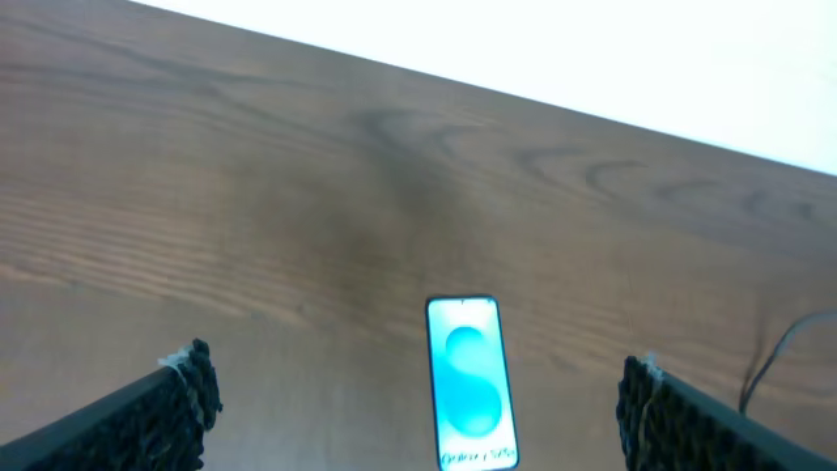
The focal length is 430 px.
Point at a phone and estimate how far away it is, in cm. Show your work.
Location: (468, 372)
Edges: (431, 386), (508, 379)
Apparent size = √((508 − 431)² + (386 − 379)²) = 77 px
Physical size ≈ 7.5 cm
Depth = focal length × physical size ÷ apparent size = 430 × 7.5 ÷ 77 = 41.9 cm
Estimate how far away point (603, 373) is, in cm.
43.9
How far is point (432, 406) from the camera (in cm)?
39.5
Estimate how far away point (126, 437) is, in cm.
7.1
